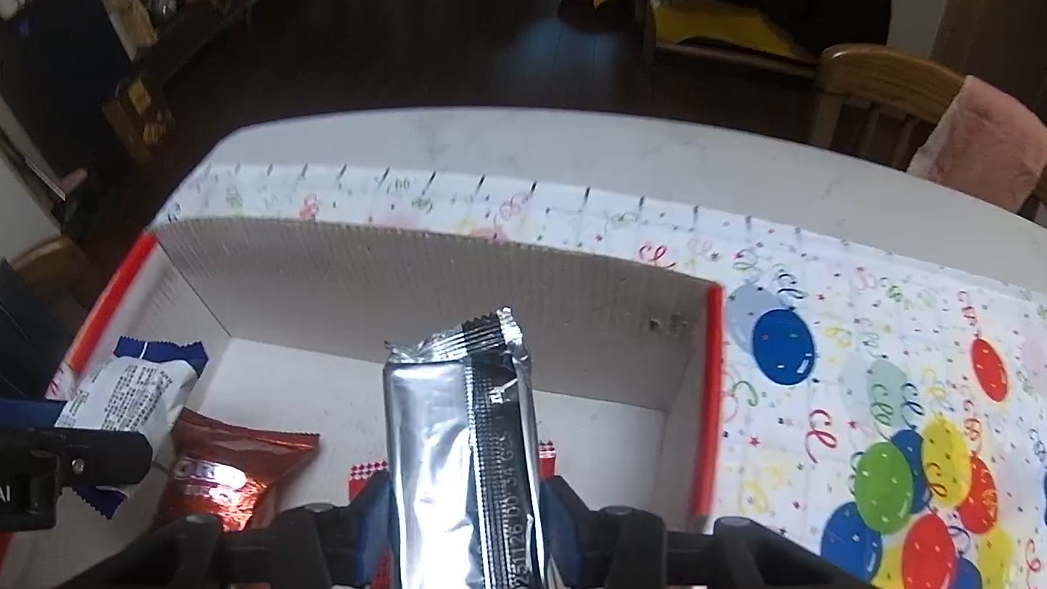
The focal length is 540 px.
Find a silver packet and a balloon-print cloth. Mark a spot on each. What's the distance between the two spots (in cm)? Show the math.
Silver packet: pixel (459, 401), depth ≈ 14.3 cm
Balloon-print cloth: pixel (894, 394), depth ≈ 25.1 cm
Difference across the image ≈ 25.7 cm
Depth difference = 25.1 - 14.3 = 10.8 cm
Total distance = √(difference across the image² + depth difference²) = √(25.7² + 10.8²) = 27.9 cm
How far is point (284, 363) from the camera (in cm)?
31.9
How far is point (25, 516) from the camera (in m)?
0.09
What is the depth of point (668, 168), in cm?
36.4
